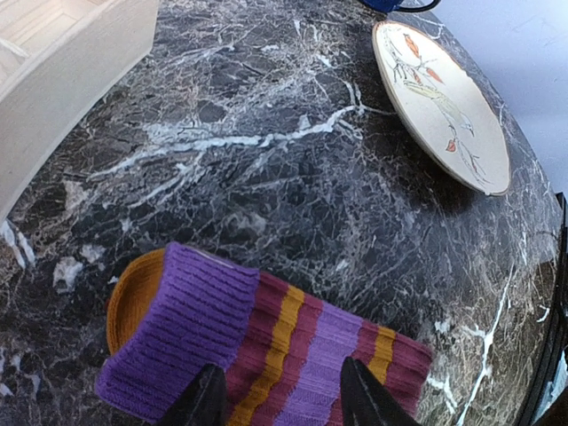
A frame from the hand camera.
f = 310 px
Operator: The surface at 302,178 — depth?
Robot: It's roughly 17.0 cm from the lens.
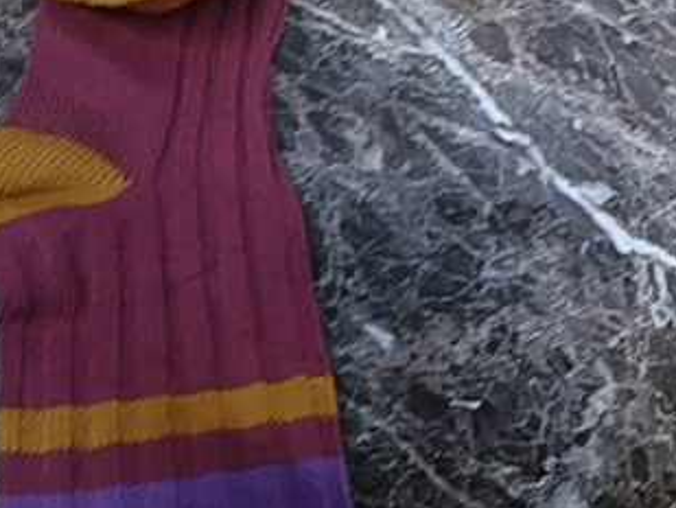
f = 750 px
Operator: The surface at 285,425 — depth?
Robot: It's roughly 17.4 cm from the lens.
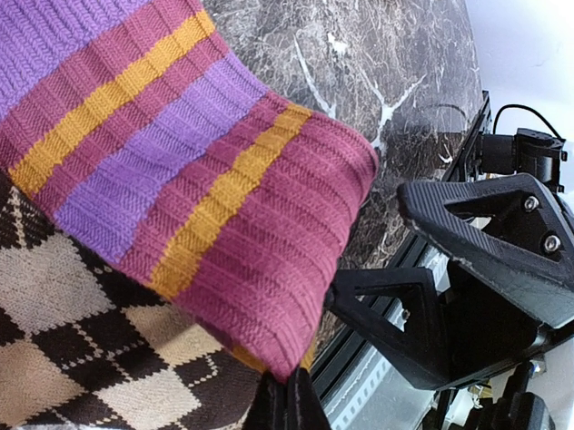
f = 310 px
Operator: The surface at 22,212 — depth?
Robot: It's roughly 6.6 cm from the lens.
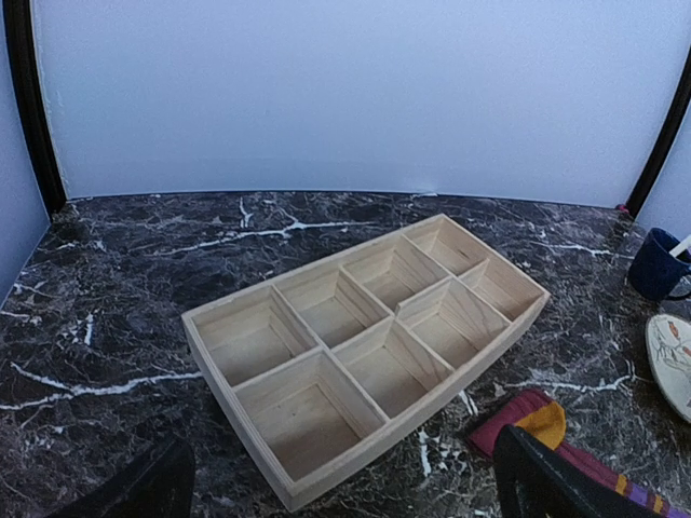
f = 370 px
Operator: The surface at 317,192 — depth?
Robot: It's roughly 53.5 cm from the lens.
